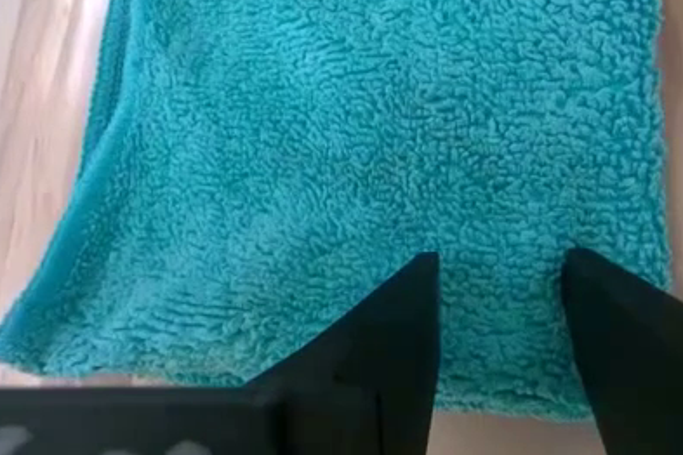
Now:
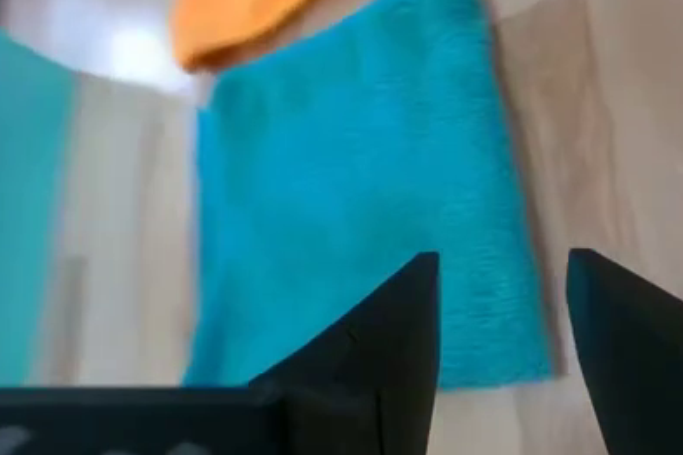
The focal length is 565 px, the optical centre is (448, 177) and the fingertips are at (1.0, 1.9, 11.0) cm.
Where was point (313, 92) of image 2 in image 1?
out of view
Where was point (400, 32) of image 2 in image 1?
out of view
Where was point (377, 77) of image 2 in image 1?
out of view
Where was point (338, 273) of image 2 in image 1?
[316, 183]
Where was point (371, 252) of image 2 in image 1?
[377, 162]
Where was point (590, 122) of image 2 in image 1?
out of view
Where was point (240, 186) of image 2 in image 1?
[179, 13]
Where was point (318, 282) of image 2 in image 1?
[281, 190]
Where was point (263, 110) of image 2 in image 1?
out of view
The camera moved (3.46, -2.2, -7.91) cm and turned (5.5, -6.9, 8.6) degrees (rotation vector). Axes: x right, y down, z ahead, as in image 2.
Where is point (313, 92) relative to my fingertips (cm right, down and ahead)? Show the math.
Same point in image 1: out of view, so can't triangulate
Depth by eye ≈ 23.7 cm
Right of the camera = (x - centre x) * depth / focal length = (313 - 448) * 23.7 / 565 = -5.7 cm
Down from the camera = (y - centre y) * depth / focal length = (92 - 177) * 23.7 / 565 = -3.6 cm
Offset = (right, down, depth) - fingertips = (-5.7, -3.6, 23.7) - (1.0, 1.9, 11.0) = (-6.7, -5.5, 12.7) cm
Between the fingers? no
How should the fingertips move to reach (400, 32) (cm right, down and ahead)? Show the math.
Same point in image 1: out of view, so can't triangulate
Depth by eye ≈ 21.9 cm
Right of the camera = (x - centre x) * depth / focal length = (400 - 448) * 21.9 / 565 = -1.9 cm
Down from the camera = (y - centre y) * depth / focal length = (32 - 177) * 21.9 / 565 = -5.6 cm
Offset = (right, down, depth) - fingertips = (-1.9, -5.6, 21.9) - (1.0, 1.9, 11.0) = (-2.9, -7.5, 10.9) cm
Between the fingers? no
